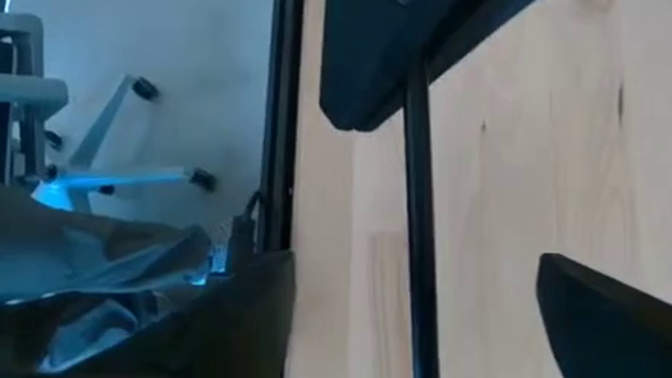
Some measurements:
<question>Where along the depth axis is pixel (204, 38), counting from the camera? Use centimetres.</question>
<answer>151.2 cm</answer>
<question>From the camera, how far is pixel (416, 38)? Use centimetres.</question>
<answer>9.6 cm</answer>
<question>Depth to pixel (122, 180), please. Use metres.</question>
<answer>1.405 m</answer>
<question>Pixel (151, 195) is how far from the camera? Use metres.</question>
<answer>1.460 m</answer>
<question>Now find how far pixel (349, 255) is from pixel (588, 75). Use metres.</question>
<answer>0.205 m</answer>
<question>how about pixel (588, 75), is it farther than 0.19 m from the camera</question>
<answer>yes</answer>
